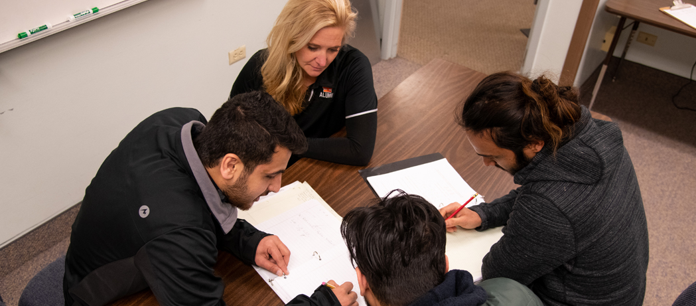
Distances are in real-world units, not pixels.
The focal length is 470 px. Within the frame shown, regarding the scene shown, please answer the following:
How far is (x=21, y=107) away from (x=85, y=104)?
270 millimetres

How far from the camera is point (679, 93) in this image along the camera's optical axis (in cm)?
348

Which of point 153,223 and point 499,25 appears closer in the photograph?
point 153,223

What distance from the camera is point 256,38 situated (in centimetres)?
300

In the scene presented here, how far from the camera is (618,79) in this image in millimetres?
3651

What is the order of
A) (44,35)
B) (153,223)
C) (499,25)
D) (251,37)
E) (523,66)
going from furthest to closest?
(499,25) > (523,66) > (251,37) > (44,35) > (153,223)

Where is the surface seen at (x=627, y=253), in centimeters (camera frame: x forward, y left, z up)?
(112, -67, -24)

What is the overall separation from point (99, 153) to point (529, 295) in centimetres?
220

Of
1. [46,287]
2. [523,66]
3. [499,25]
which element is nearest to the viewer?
[46,287]

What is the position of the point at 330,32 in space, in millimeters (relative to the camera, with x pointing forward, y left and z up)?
(1640, 62, 417)

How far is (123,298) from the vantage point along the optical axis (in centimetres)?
116

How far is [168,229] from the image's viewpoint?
1.04 meters

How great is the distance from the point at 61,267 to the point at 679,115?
375 centimetres

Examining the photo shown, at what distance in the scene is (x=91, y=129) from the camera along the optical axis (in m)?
2.33

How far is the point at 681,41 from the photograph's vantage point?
347 centimetres

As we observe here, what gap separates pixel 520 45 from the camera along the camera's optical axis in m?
4.12

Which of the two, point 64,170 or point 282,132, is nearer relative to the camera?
point 282,132

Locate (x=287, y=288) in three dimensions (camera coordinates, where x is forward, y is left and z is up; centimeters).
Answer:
(119, 15, -34)

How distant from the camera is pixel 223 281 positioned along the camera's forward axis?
120cm

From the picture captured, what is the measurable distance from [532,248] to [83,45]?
2046 millimetres

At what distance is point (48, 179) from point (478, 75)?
207 centimetres

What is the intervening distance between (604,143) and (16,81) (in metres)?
2.16

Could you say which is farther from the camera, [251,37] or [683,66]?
[683,66]
